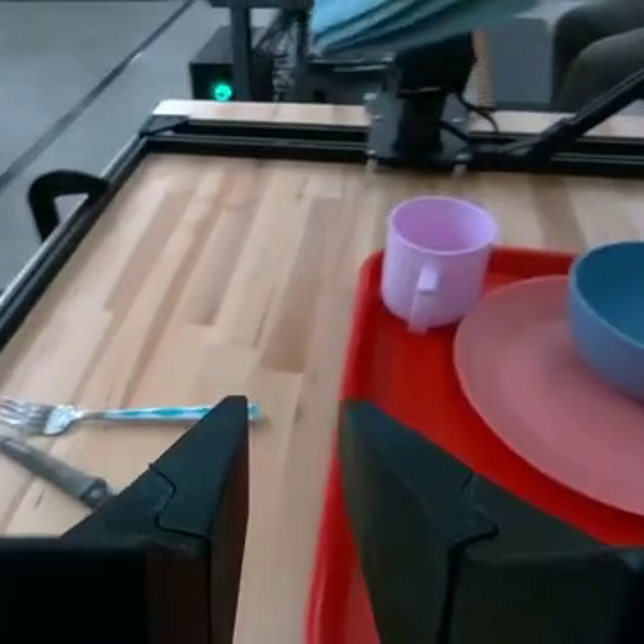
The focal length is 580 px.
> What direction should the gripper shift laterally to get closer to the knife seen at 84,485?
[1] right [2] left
2
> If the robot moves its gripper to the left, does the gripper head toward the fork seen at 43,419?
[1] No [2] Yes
2
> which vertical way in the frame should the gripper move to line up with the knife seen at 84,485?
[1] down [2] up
1
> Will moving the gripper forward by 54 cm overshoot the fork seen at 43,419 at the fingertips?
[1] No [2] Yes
2
